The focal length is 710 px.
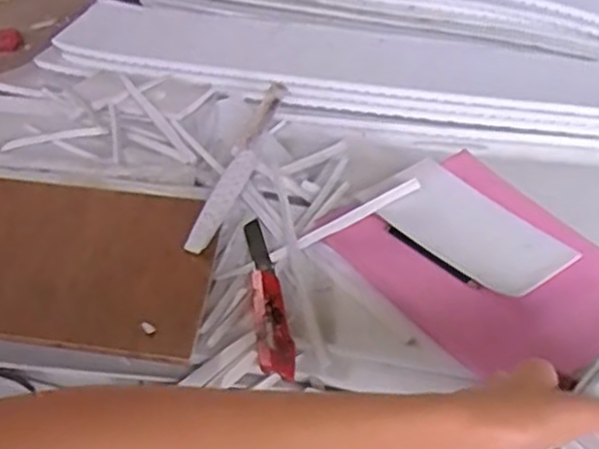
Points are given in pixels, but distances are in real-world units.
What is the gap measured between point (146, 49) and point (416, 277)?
2.179 ft

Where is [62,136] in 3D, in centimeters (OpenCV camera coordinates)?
(-31.1, -11.5, 91.2)

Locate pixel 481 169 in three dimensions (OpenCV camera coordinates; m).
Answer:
(0.192, -0.057, 0.841)

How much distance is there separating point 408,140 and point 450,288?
0.350 meters

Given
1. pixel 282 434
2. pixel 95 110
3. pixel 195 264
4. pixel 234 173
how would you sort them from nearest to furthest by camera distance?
pixel 282 434 < pixel 195 264 < pixel 234 173 < pixel 95 110

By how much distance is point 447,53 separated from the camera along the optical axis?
1199mm

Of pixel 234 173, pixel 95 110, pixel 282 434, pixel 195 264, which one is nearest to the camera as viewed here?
pixel 282 434

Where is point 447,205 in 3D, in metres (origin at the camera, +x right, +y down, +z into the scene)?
(0.144, -0.016, 0.770)

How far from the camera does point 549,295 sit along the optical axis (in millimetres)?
710

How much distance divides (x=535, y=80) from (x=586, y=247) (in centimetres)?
47.2

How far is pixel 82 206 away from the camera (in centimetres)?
75.6

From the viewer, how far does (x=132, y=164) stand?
2.777ft

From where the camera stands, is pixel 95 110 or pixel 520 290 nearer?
pixel 520 290

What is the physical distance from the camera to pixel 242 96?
3.512 ft

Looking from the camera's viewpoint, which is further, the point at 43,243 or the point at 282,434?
the point at 43,243

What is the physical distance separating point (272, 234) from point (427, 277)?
157 millimetres

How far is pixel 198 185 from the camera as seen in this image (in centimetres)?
80.6

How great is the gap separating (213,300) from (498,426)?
0.376 metres

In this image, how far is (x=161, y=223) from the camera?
0.727m

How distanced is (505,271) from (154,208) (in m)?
0.353

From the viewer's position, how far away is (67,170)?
84.7 centimetres

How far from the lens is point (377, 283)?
0.721m
